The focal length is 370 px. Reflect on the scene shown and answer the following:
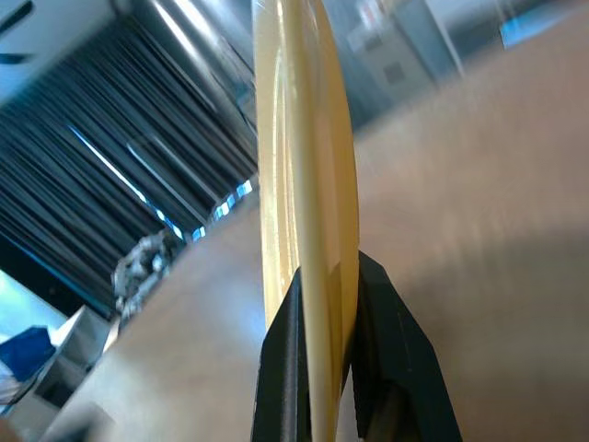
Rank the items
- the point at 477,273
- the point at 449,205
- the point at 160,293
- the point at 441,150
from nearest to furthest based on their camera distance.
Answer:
the point at 477,273 < the point at 449,205 < the point at 441,150 < the point at 160,293

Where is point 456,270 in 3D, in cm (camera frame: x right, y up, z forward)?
(9.0, -3.2, 20.5)

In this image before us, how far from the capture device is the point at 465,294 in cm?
18.7

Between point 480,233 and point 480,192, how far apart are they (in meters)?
0.043

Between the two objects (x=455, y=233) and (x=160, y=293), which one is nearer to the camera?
(x=455, y=233)

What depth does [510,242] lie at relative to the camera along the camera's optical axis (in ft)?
0.635

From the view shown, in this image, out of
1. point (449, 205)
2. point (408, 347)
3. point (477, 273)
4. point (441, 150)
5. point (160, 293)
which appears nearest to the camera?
point (408, 347)

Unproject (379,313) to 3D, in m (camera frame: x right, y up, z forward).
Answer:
(0.017, -0.020, 0.074)

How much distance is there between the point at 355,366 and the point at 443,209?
21.2cm

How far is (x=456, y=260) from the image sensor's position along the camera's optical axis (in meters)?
0.212

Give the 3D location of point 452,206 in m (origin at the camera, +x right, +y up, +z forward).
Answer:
(0.110, 0.004, 0.256)

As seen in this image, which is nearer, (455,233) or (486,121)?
(455,233)

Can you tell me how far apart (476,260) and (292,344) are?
6.46 inches

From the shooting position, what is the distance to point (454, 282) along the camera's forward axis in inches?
7.83

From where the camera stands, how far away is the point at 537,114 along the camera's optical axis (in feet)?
0.887

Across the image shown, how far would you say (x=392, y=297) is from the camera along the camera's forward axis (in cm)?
7.8

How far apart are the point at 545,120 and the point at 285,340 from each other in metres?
0.273

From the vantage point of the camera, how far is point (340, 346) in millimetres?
68

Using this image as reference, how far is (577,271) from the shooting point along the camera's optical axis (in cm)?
15.6

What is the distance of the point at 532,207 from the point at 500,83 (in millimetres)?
207

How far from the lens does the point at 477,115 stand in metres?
0.336

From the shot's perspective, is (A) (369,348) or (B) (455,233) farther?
(B) (455,233)

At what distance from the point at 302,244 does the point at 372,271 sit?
29 mm
